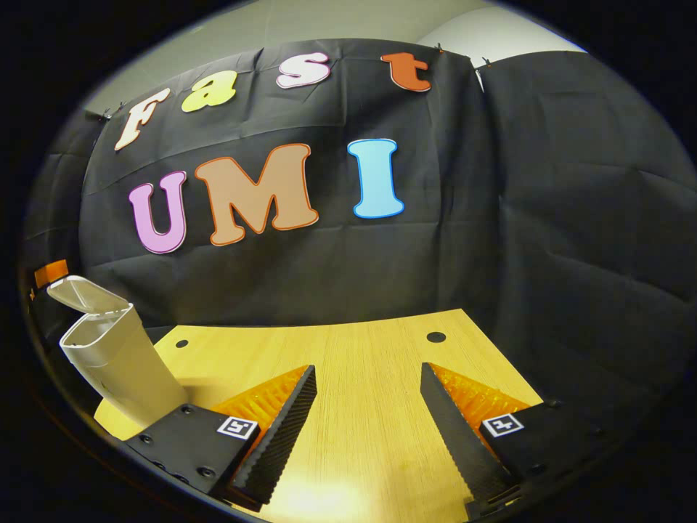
Question: Is it the spot at <226, 309> or the spot at <396, 409> that's farther from the camera?
Answer: the spot at <226, 309>

